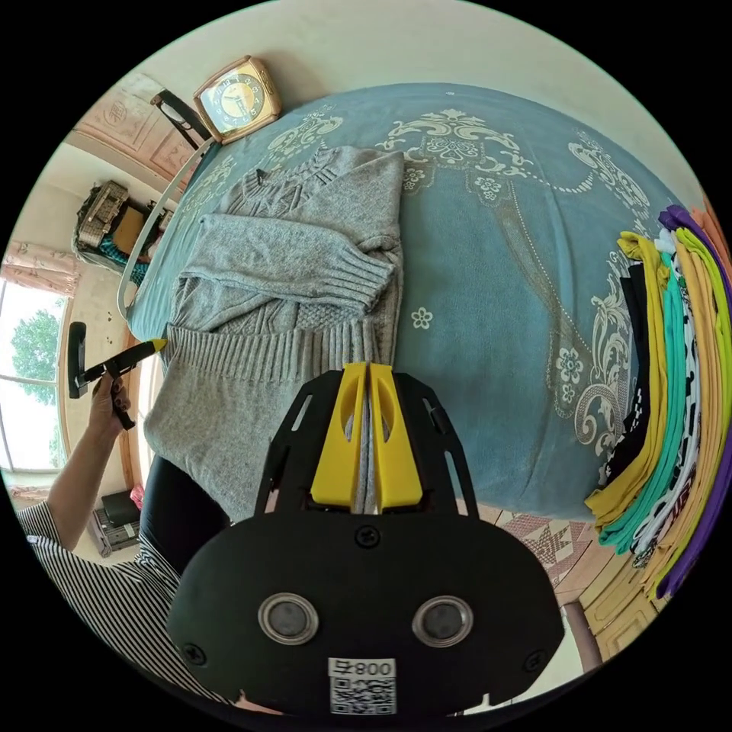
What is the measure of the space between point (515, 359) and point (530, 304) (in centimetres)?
5.7

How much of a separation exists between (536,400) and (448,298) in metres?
0.123

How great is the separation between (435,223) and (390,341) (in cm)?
14.8

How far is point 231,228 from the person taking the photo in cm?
27.5

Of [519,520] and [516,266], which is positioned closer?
[516,266]

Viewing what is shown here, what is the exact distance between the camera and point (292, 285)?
201mm

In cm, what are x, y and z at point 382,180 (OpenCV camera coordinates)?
(1.6, -23.4, 20.0)

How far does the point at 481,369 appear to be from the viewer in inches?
6.69

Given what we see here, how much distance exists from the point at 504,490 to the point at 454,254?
0.758 feet

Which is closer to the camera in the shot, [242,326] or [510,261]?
[510,261]

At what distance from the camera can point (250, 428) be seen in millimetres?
207

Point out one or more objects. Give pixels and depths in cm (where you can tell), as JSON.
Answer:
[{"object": "gray long-sleeve shirt", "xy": [290, 252], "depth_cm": 21.8}, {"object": "blue patterned bedspread", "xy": [504, 305], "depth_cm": 17.0}, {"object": "clock", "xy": [232, 95]}]

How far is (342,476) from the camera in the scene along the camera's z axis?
0.064 metres

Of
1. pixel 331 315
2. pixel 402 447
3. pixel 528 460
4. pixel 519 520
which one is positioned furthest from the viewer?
pixel 519 520

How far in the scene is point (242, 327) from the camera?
24.2 centimetres

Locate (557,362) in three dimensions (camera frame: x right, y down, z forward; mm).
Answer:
(173, -8, 149)

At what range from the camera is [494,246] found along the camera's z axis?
0.577 ft

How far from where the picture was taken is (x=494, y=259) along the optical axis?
0.175 metres
